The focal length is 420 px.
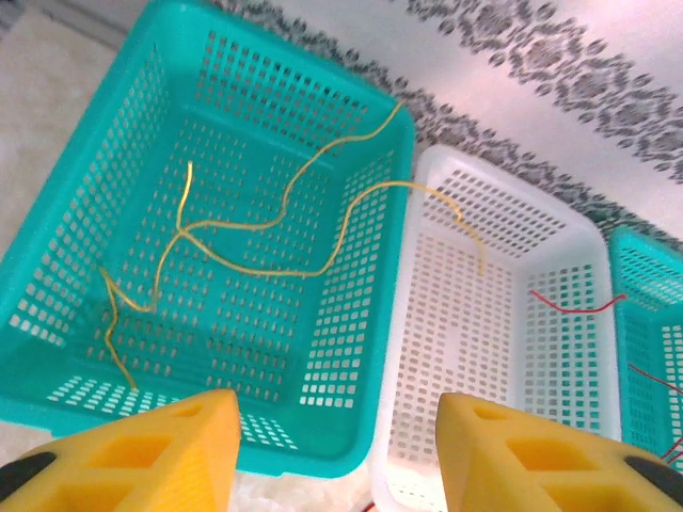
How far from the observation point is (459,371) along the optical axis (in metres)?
0.471

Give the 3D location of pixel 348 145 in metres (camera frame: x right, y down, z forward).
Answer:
(0.015, -0.125, 0.461)

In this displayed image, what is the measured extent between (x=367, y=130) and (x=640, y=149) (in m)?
0.299

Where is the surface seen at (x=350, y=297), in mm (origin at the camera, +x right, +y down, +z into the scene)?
(15, 34, 385)

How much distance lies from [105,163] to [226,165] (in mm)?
137

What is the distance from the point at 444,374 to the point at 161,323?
0.298 metres

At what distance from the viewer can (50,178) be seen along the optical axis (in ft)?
0.896

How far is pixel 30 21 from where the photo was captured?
41.3 cm

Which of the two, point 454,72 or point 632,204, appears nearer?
point 454,72

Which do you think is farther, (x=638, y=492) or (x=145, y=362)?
(x=145, y=362)

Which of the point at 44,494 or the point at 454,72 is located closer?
the point at 44,494

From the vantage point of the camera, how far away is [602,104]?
414 millimetres

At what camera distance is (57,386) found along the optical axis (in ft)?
0.901

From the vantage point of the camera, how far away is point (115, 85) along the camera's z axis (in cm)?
31.0

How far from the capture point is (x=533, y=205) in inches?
18.65

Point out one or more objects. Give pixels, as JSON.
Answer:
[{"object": "thin yellow wire", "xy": [224, 226]}, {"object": "white plastic mesh basket", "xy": [449, 320]}]

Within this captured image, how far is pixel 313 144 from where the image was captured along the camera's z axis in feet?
1.533

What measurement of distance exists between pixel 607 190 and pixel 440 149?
9.80 inches
